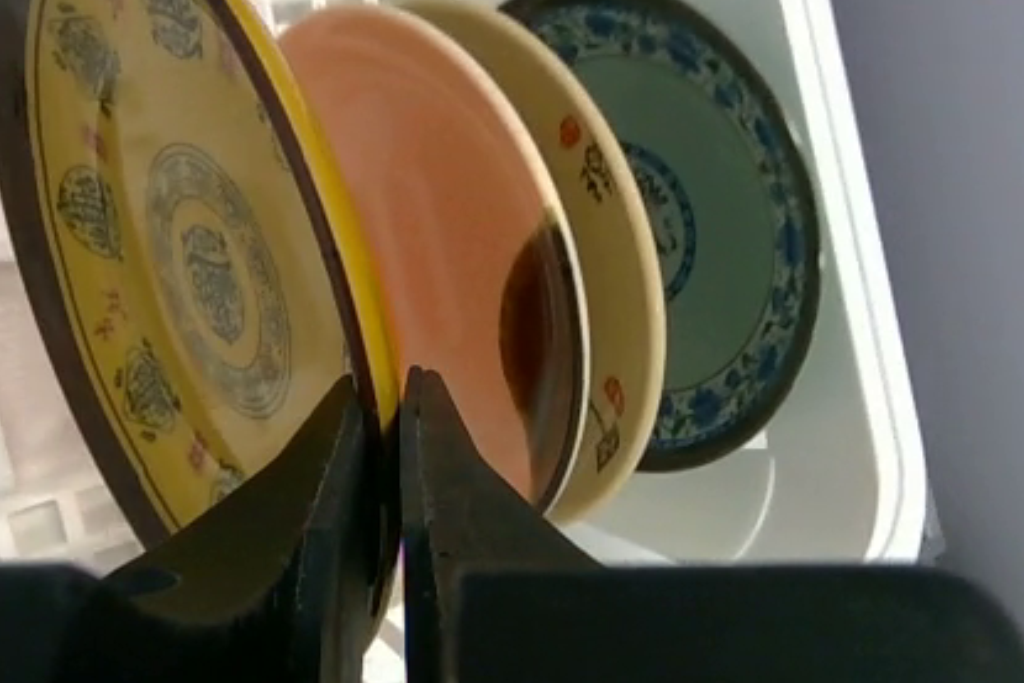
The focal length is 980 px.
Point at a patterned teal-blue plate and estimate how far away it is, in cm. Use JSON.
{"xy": [697, 119], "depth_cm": 26.5}
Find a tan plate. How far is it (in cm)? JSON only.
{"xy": [450, 181], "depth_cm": 23.1}
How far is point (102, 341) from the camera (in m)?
0.226
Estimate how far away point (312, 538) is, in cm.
8.4
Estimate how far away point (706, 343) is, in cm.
27.6
